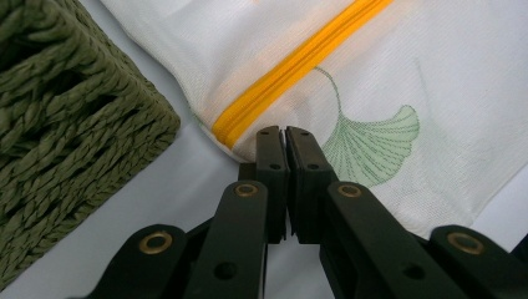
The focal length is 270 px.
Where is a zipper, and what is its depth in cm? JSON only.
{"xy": [299, 61], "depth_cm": 12.5}
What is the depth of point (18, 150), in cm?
6.4
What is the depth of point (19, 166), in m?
0.067
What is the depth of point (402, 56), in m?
0.125
